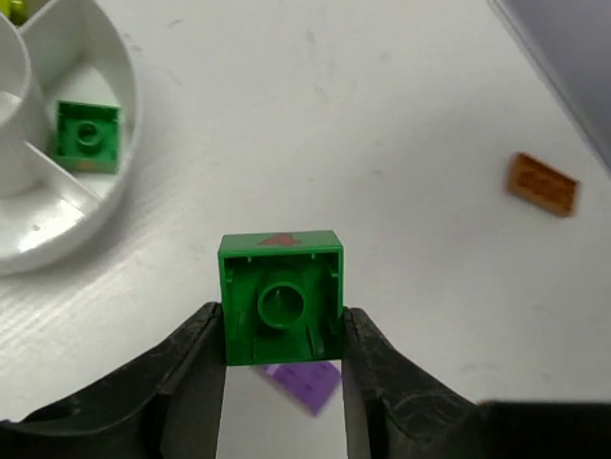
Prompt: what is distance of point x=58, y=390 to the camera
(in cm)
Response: It's 29.9cm away.

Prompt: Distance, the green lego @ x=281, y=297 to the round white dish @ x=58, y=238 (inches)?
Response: My estimate is 5.9in.

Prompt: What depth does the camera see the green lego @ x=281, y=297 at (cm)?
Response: 14.0cm or so.

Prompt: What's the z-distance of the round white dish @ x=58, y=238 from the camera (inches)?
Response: Maybe 9.6in.

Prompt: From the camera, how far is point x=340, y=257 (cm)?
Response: About 13.5cm.

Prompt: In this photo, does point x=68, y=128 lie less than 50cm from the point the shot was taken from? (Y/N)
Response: Y

